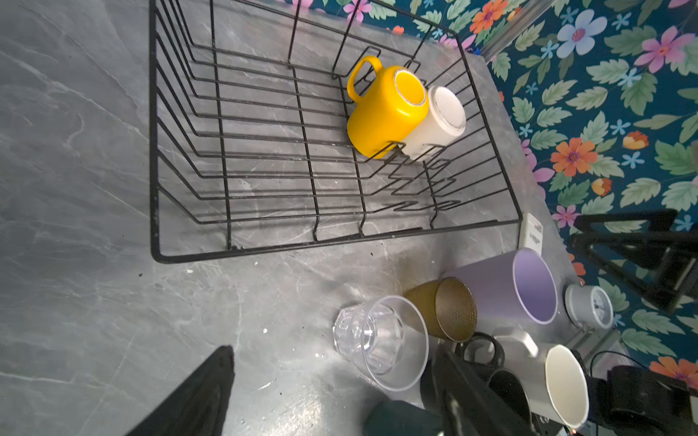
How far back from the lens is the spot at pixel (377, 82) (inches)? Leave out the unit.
12.1
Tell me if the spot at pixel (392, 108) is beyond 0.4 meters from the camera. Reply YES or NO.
NO.
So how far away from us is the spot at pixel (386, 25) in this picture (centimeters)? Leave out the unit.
57.2
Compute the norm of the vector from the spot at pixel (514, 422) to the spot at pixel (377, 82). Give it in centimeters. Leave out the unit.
32.7
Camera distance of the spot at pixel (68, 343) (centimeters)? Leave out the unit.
21.4
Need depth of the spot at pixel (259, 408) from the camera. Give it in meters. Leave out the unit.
0.259
